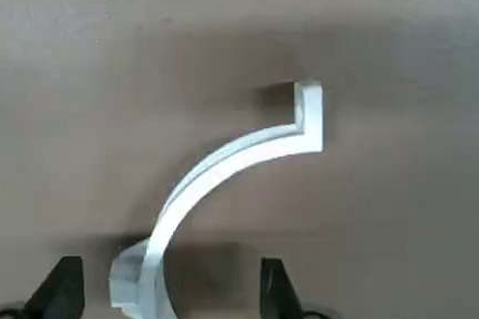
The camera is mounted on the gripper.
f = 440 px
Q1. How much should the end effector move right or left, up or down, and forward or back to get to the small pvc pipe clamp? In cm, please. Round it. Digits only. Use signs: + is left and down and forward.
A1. (+1, +0, -1)

